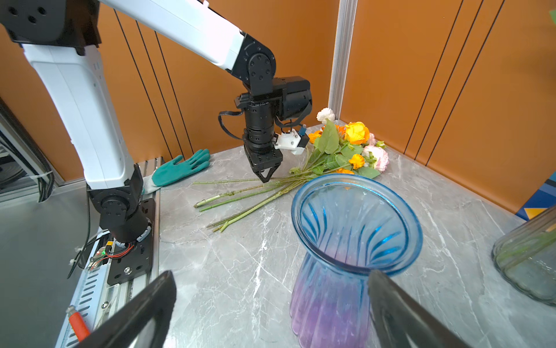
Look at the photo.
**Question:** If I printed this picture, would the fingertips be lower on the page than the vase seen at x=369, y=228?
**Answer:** Yep.

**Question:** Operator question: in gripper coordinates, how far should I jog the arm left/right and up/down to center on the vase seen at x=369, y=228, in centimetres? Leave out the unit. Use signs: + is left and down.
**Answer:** (-9.4, 4.5)

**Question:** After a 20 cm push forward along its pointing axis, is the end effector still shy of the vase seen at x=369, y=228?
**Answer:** Nope.

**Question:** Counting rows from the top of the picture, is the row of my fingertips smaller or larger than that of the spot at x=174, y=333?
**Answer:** Smaller.

